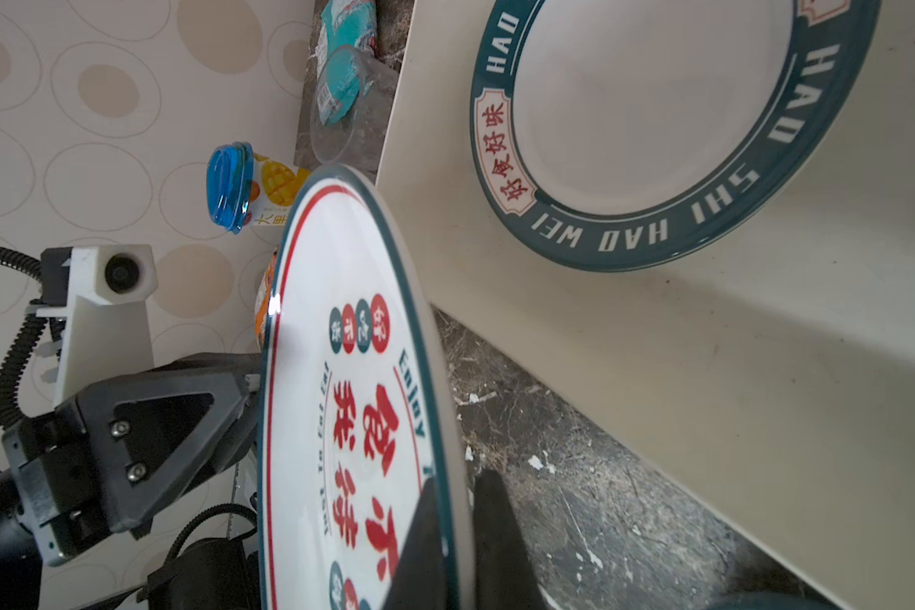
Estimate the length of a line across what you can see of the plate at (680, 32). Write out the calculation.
Physical span ≈ 19.4 cm
Opposite edges: (474, 77), (855, 77)
Span in the image = 855 - 474 = 381 px
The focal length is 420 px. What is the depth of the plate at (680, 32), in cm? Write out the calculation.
Distance = focal length * physical span / span in the image = 420 * 19.4 / 381 = 21.4 cm
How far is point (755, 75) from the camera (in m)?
0.175
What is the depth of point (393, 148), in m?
0.280
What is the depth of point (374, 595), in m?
0.136
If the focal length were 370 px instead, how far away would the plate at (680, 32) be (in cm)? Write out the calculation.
Distance = focal length * physical span / span in the image = 370 * 19.4 / 381 = 18.8 cm
